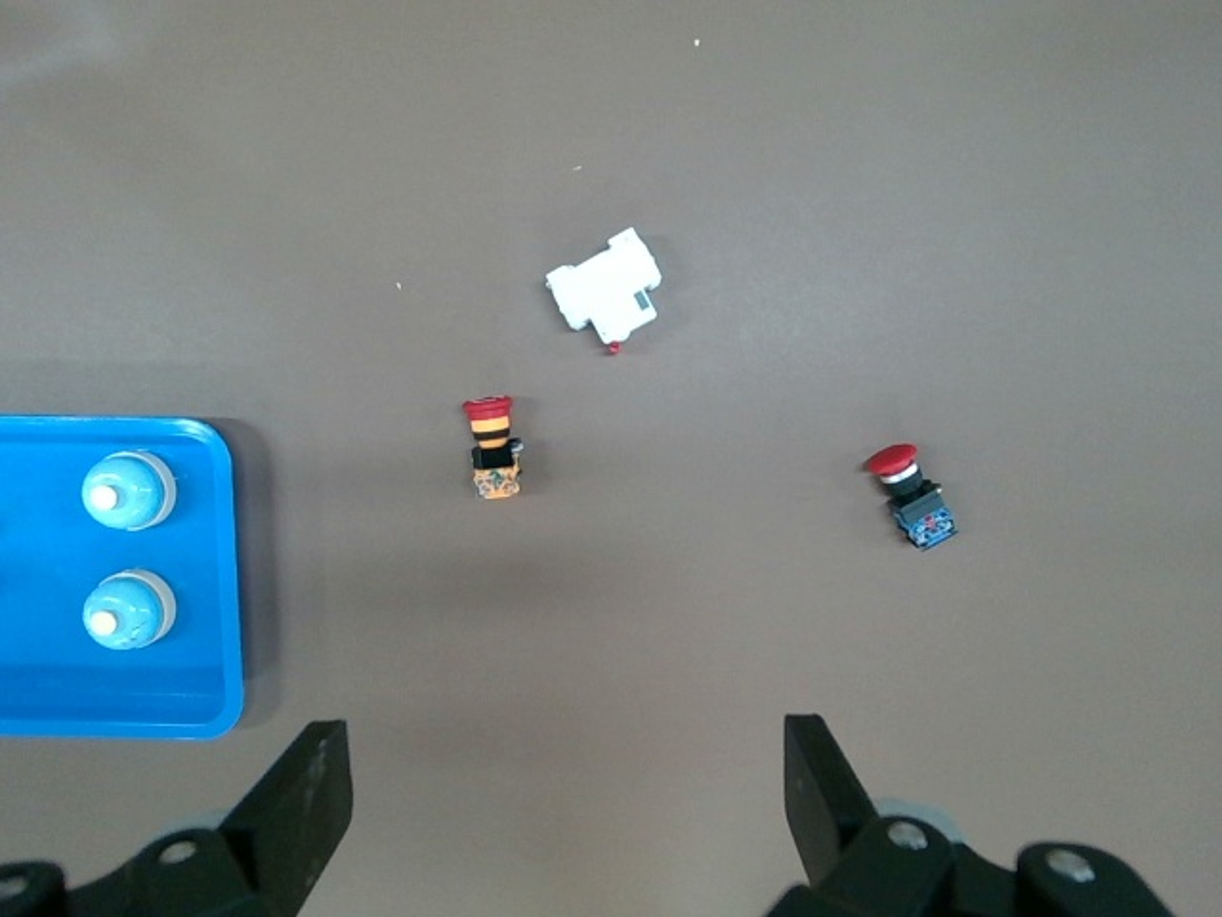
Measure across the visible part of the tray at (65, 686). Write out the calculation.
Actual size ≈ 26.3 cm
Edge pixels: (122, 417), (122, 736)
Size in the image = 736 - 417 = 319 px
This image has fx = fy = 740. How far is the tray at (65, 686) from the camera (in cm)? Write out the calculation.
Depth = focal length * actual size / size in the image = 740 * 26.3 / 319 = 61.0 cm
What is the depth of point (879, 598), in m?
0.600
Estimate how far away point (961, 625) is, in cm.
60.1
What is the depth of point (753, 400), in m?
0.583
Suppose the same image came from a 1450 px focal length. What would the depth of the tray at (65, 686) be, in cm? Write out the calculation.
Depth = focal length * actual size / size in the image = 1450 * 26.3 / 319 = 119.5 cm
